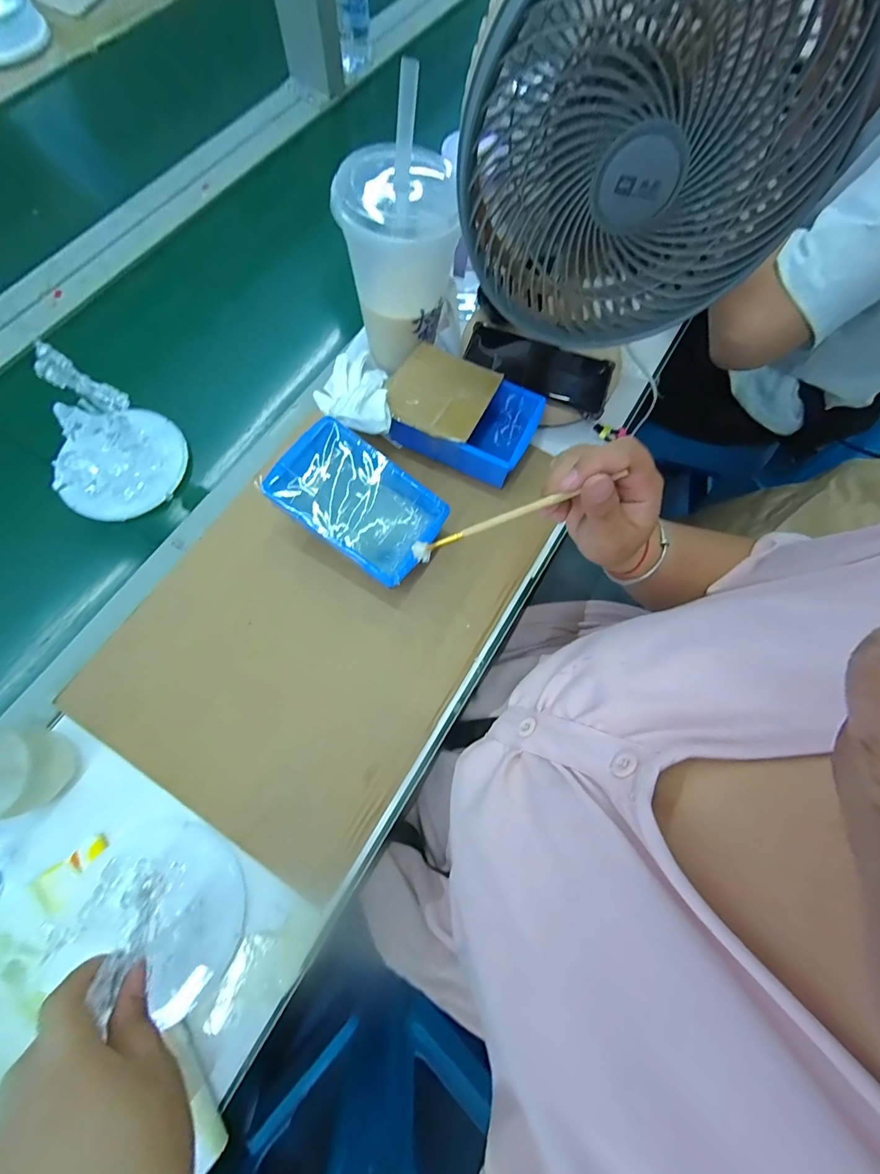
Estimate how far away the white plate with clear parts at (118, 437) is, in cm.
39.9
